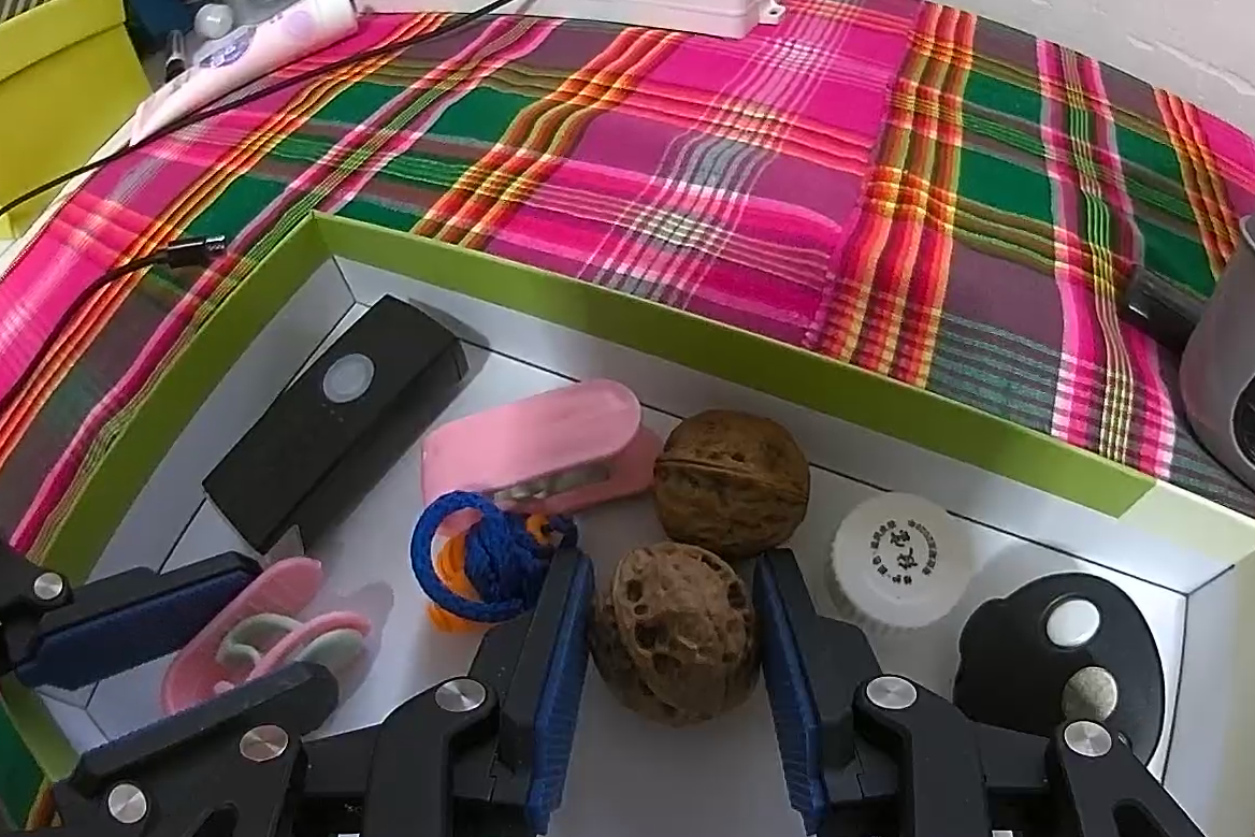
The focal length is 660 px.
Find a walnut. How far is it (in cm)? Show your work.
Location: (727, 475)
Edges: (654, 479), (808, 489)
Apparent size = √((808 - 654)² + (489 - 479)²) = 154 px
Physical size ≈ 2.8 cm
Distance from the camera = focal length × physical size / apparent size = 660 × 2.8 / 154 = 12.0 cm
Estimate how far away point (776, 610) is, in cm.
9.6
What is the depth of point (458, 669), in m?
0.118
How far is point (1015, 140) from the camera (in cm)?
22.3
